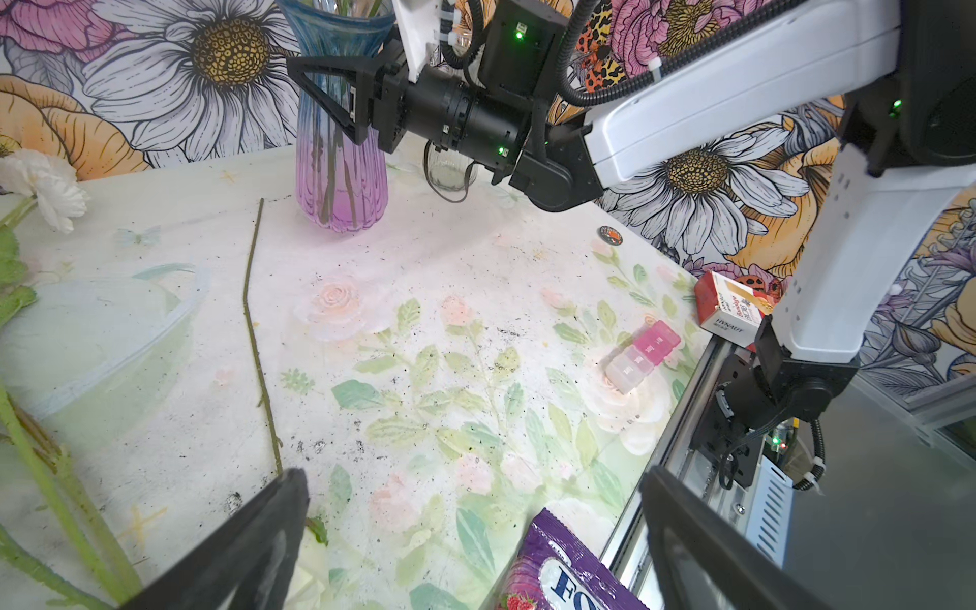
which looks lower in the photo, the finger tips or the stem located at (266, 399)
the finger tips

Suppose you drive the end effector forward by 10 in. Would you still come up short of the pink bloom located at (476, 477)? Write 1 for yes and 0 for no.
0

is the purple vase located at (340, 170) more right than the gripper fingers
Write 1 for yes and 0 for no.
0

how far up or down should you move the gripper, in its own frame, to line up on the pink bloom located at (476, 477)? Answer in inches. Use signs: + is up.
-8.4

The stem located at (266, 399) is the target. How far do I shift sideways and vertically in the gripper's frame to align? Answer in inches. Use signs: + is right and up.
[-7.8, -5.8]

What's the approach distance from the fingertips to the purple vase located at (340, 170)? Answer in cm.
35.1

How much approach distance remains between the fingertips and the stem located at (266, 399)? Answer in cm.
19.5

